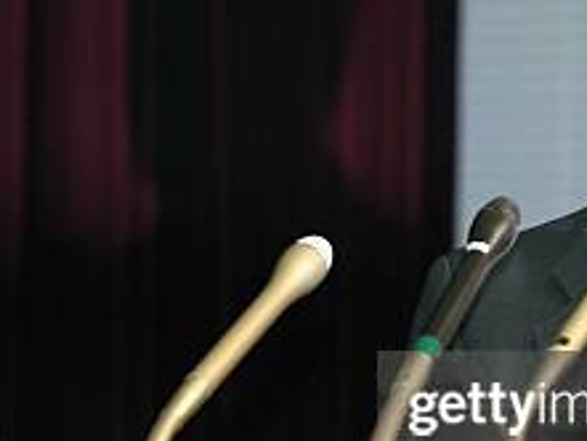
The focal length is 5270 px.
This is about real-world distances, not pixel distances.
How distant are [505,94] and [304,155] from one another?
344mm

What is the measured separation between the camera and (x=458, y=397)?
5.61 meters

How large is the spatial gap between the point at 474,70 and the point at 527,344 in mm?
2059

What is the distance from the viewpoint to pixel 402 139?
310 inches

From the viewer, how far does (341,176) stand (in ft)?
25.7

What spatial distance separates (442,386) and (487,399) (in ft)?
0.17

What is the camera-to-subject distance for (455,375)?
579 centimetres

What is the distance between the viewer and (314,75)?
309 inches

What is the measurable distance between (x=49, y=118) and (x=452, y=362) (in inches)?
80.2

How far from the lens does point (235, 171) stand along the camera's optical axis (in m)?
7.83

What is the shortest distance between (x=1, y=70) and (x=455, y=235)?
0.74 m

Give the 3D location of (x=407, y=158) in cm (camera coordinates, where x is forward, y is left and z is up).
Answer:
(785, -17, 9)

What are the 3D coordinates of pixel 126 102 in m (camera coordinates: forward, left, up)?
(7.79, 0.25, 0.17)

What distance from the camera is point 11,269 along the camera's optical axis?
768 centimetres

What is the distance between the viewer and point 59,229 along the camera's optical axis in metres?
7.74

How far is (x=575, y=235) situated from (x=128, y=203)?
167 centimetres

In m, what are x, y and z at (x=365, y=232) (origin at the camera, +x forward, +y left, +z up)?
(7.85, -0.11, -0.02)

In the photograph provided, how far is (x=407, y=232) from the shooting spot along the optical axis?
7839 millimetres
